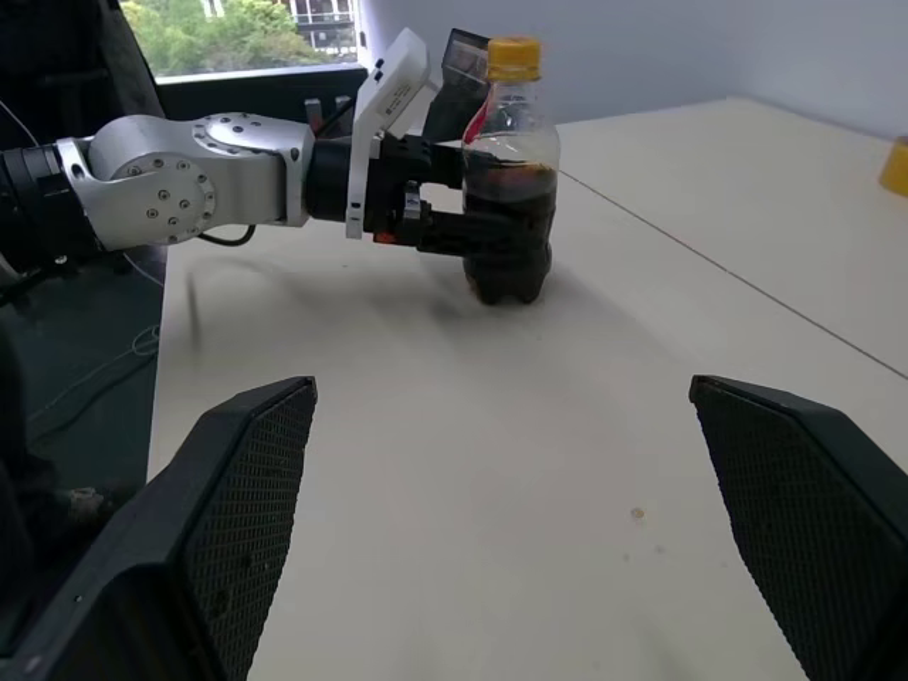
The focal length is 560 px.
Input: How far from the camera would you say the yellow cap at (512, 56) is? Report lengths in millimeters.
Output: 300 mm
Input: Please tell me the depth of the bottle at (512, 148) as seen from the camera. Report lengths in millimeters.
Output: 317 mm
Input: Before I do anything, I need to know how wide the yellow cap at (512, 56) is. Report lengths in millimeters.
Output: 28 mm
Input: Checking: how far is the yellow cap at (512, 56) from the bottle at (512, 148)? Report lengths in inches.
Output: 1.9 in
